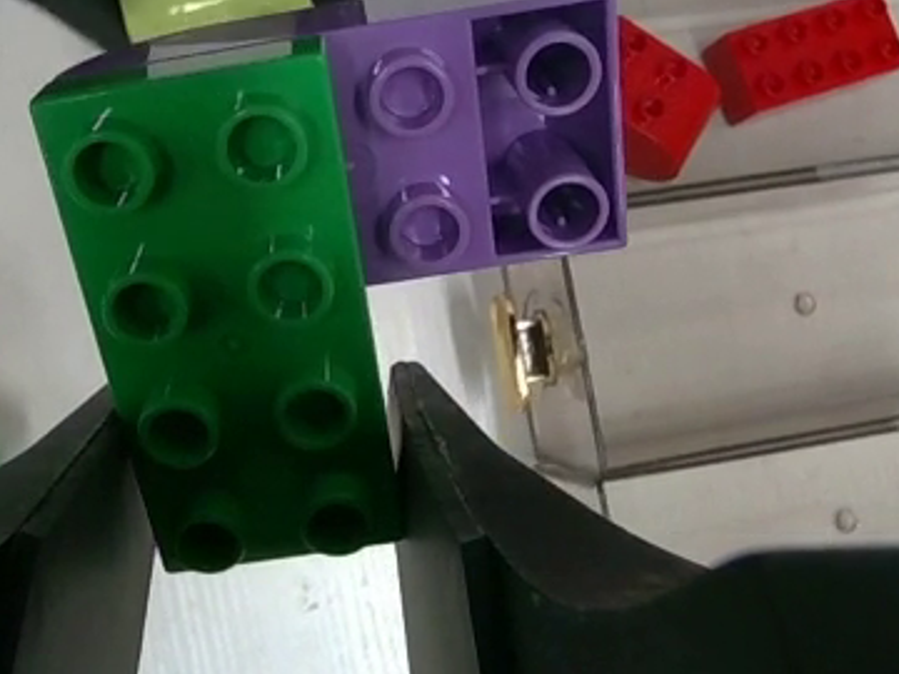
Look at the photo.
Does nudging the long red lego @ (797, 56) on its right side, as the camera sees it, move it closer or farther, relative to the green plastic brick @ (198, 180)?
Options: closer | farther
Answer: closer
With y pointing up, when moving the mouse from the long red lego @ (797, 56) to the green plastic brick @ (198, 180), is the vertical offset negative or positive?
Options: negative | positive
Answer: negative
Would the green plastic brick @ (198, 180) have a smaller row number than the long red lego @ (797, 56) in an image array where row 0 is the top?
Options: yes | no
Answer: no
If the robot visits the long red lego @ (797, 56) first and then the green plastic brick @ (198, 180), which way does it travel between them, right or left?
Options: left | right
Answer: left
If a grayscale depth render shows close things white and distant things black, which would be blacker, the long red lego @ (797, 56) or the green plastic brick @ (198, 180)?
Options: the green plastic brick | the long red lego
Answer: the long red lego
